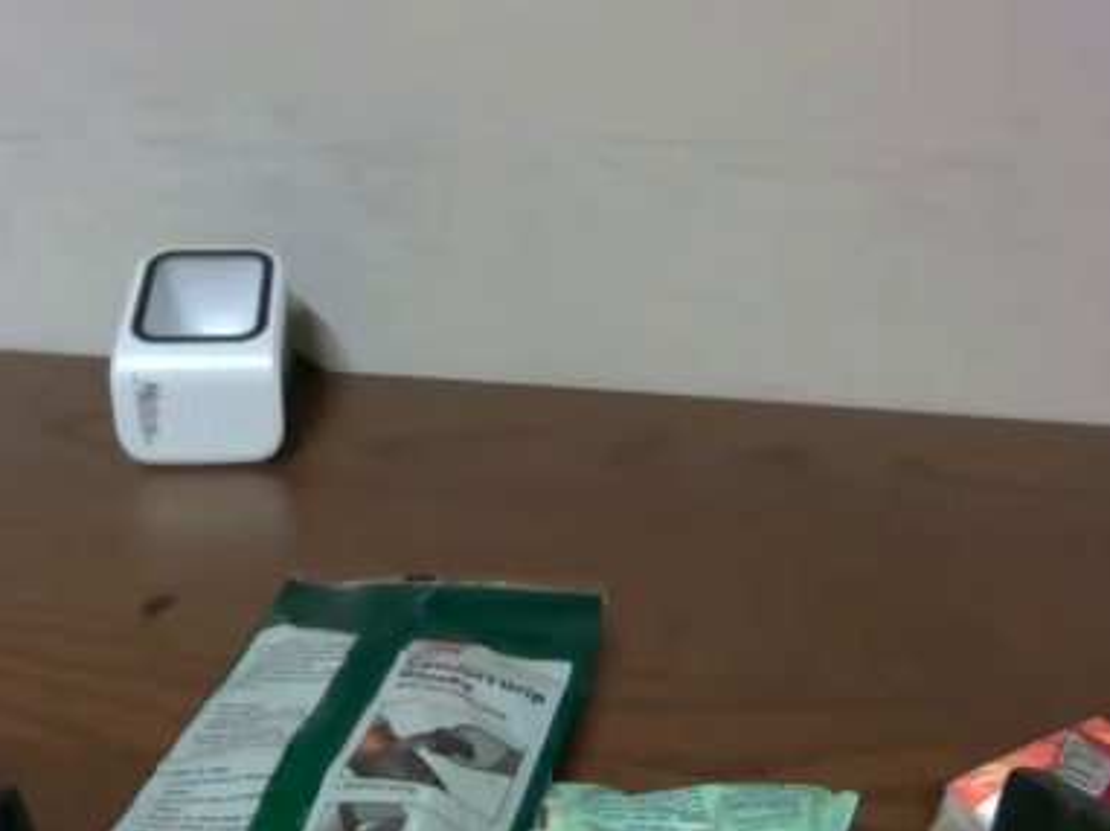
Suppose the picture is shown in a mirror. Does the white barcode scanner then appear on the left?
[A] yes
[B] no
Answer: B
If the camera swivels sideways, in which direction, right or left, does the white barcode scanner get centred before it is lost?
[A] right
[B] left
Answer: B
